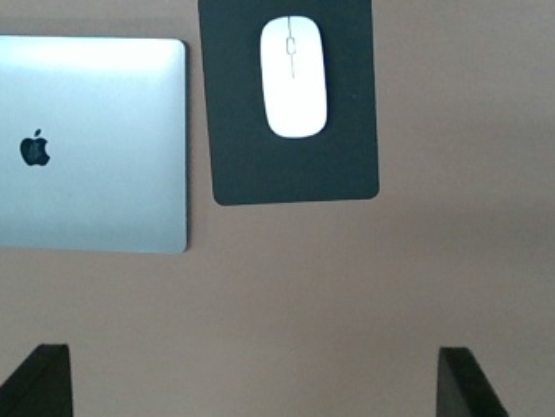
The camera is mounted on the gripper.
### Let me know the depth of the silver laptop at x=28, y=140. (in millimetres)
About 613 mm

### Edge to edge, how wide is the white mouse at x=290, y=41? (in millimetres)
About 57 mm

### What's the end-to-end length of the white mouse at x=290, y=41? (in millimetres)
About 114 mm

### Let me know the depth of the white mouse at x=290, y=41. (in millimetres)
About 573 mm

